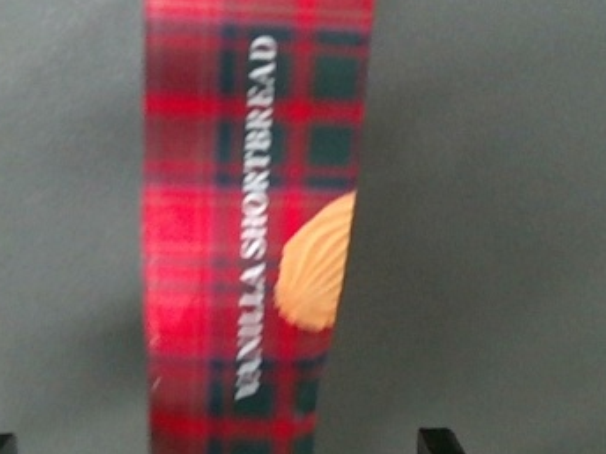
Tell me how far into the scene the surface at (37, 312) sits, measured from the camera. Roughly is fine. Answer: about 22 centimeters
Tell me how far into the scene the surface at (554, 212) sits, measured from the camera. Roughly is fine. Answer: about 24 centimeters
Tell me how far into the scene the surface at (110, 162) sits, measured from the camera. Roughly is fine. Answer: about 21 centimeters
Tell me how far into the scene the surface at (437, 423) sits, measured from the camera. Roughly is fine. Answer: about 26 centimeters
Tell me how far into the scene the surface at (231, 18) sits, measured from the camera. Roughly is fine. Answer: about 12 centimeters
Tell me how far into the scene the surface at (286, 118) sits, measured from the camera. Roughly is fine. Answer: about 13 centimeters
